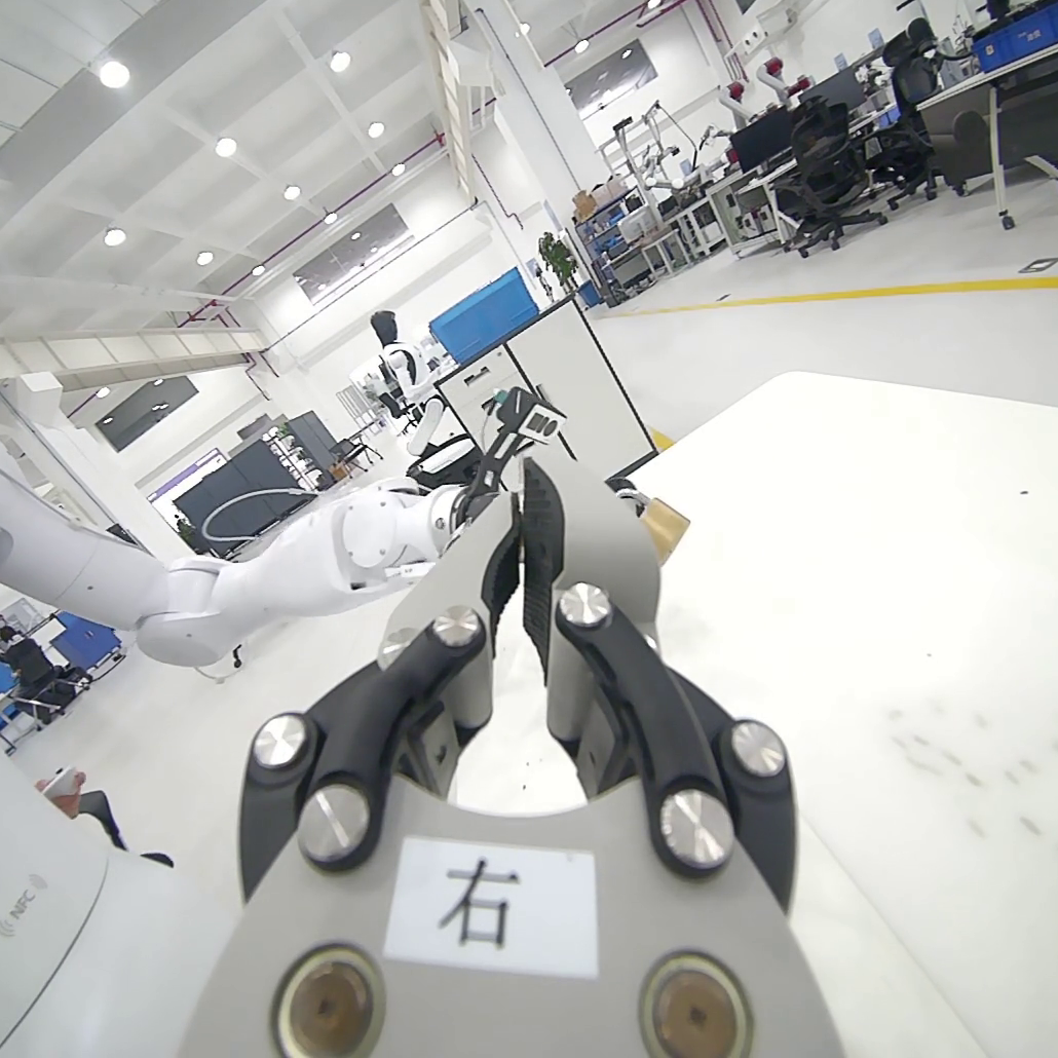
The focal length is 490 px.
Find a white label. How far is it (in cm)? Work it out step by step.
Location: (467, 905)
Endpoints: (393, 898), (595, 916)
Span in pixels = sqrt((595 - 393)**2 + (916 - 898)**2) = 203 px
Real span ~ 2.2 cm
Depth = focal length * real span / span in pixels = 490 * 2.2 / 203 = 5.3 cm
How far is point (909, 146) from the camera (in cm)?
341.4
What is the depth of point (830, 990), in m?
0.20
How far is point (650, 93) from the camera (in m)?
6.02
